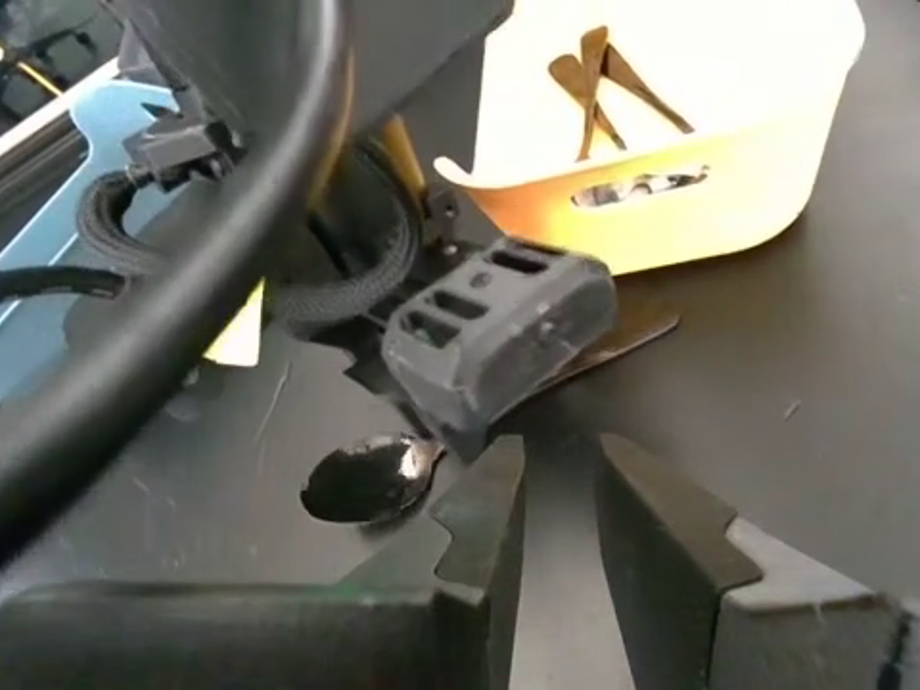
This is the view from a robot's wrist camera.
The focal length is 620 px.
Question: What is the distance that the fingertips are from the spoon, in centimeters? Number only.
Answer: 18.2

